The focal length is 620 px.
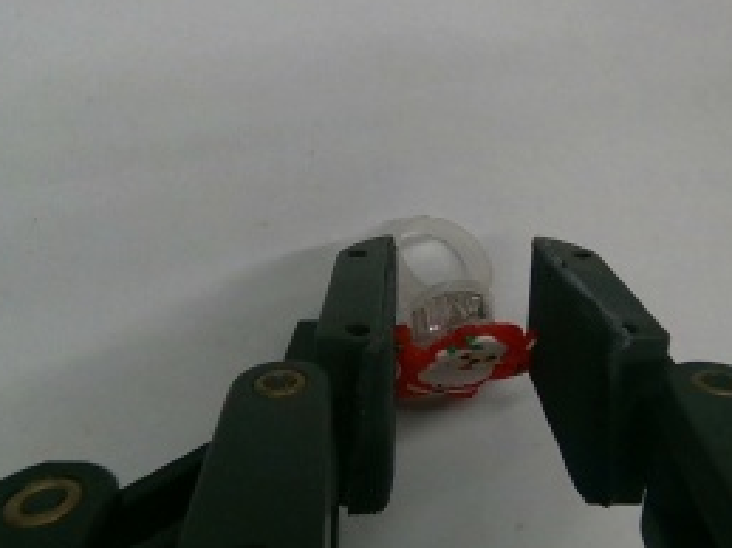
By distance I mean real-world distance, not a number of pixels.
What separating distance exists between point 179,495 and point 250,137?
70 mm

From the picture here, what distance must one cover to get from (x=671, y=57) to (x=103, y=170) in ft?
0.437

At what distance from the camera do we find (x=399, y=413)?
0.109 metres

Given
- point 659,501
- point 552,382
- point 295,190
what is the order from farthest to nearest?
point 295,190 > point 552,382 > point 659,501

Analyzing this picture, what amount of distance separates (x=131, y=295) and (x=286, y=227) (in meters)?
0.029

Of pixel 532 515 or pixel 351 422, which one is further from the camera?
pixel 532 515

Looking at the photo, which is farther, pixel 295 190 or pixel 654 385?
pixel 295 190

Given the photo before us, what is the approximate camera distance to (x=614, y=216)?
0.432 ft

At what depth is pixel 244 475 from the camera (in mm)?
58

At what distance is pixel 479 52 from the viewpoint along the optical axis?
0.135 meters

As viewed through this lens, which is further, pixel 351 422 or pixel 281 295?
pixel 281 295

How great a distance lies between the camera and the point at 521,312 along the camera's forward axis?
10.9 cm

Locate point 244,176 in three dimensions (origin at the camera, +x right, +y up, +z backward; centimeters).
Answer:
(-2.2, 1.8, -11.4)

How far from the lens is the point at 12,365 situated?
0.321ft

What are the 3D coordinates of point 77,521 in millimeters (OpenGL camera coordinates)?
(-25, -22, -56)

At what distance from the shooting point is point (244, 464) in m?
0.059

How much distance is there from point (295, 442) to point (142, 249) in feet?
0.191

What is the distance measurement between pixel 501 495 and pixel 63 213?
90 millimetres

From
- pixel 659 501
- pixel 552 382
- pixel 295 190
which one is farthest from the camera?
pixel 295 190

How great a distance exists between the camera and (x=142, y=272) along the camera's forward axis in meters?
0.106

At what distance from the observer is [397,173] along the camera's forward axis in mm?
122

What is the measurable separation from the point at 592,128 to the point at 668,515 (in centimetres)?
9.5

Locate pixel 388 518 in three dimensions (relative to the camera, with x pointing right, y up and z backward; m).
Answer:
(0.004, -0.042, -0.104)
